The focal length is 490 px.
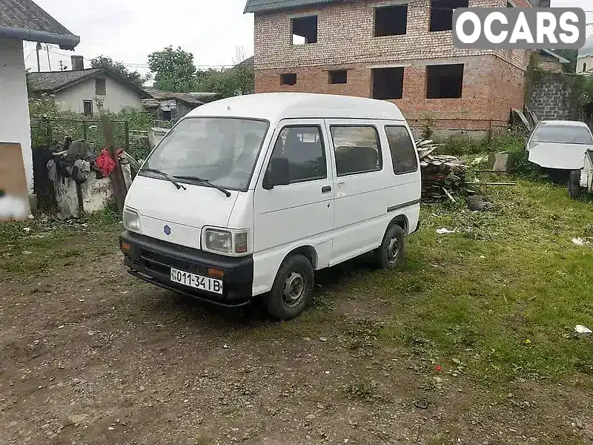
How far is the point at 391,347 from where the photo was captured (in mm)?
4273

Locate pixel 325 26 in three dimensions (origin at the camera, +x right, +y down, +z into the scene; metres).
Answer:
(1.25, -8.34, 20.75)

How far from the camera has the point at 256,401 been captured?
3.41m

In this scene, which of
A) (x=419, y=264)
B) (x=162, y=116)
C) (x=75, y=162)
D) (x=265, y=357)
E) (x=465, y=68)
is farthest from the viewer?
(x=162, y=116)

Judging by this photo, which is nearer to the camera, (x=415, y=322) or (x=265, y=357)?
(x=265, y=357)

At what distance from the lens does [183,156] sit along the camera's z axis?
15.2 ft

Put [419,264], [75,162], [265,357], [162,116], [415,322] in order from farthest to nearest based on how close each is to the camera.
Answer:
[162,116]
[75,162]
[419,264]
[415,322]
[265,357]

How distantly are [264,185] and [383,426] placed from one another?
2.08 m

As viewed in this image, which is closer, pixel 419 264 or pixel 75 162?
pixel 419 264

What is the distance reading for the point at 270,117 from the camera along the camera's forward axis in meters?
4.43

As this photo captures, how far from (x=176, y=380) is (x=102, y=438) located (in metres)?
0.73

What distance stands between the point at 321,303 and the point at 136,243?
6.51 feet

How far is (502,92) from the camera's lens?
19234 millimetres

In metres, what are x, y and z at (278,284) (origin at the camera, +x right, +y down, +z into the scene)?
(-0.16, 0.56, 4.43)

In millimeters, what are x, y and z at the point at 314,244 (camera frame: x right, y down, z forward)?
(178, 215, 4793)

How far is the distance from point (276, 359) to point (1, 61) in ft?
21.6

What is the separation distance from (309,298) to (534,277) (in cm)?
312

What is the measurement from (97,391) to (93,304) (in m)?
1.70

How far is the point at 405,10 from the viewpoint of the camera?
21922 millimetres

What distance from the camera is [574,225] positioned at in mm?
8781

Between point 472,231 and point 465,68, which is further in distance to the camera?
point 465,68

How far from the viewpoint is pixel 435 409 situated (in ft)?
11.1

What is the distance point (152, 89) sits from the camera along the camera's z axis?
43781 mm
